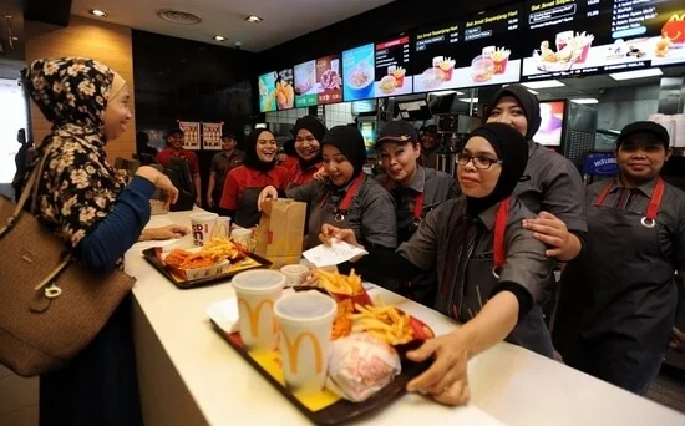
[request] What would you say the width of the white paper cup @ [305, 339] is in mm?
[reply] roughly 72 millimetres
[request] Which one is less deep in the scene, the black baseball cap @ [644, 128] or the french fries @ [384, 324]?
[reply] the french fries
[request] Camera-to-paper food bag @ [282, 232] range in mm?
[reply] roughly 1289 millimetres
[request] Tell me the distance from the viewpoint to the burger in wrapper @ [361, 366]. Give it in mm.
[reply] roughly 671 millimetres
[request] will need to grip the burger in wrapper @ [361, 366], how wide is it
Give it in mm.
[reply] roughly 112 millimetres
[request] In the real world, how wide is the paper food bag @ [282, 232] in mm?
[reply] roughly 131 millimetres
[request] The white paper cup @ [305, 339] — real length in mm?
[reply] roughly 145 millimetres
